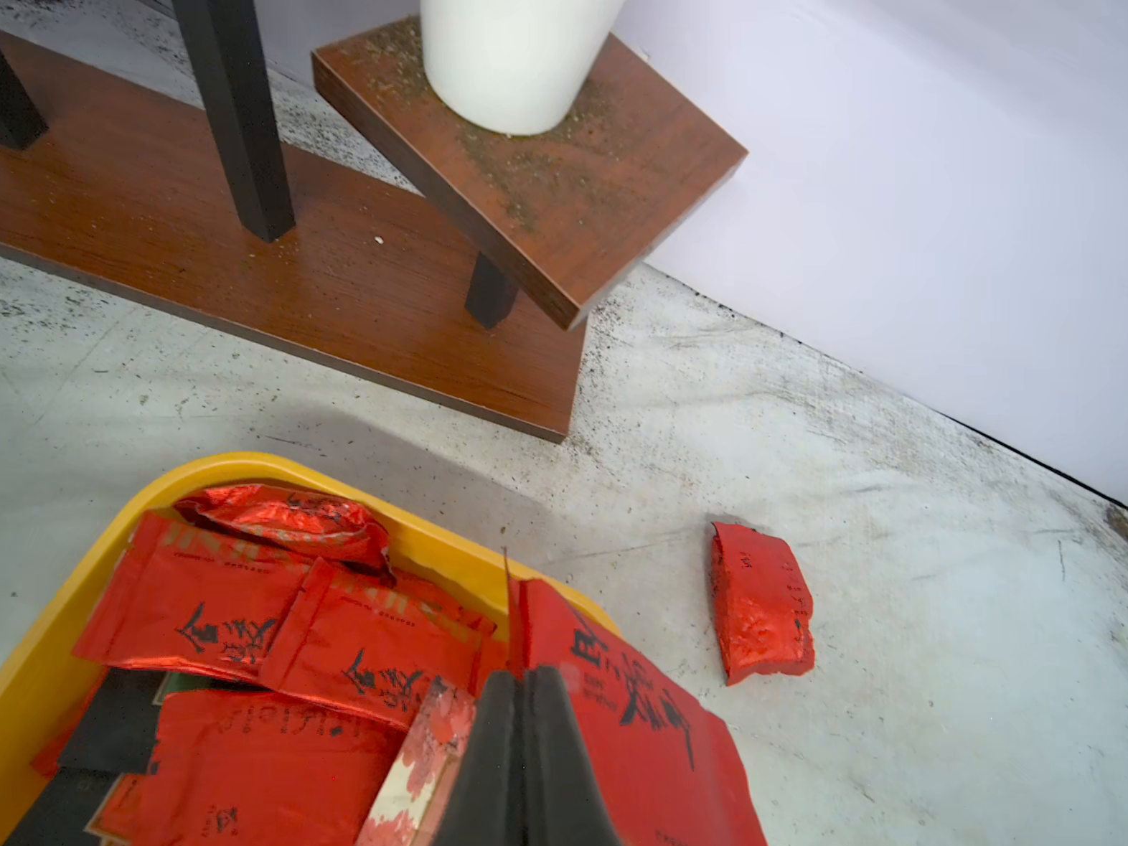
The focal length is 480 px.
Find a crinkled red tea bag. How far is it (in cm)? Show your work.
Pixel: (314, 524)
Endpoints: (194, 495), (388, 542)
Size in the image = √((388 - 194)² + (542 - 495)²) = 200 px
Physical size ≈ 9.1 cm
Distance from the camera = focal length × physical size / size in the image = 480 × 9.1 / 200 = 21.8 cm
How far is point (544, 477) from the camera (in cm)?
33.0
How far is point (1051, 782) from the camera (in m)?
0.341
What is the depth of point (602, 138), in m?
0.220
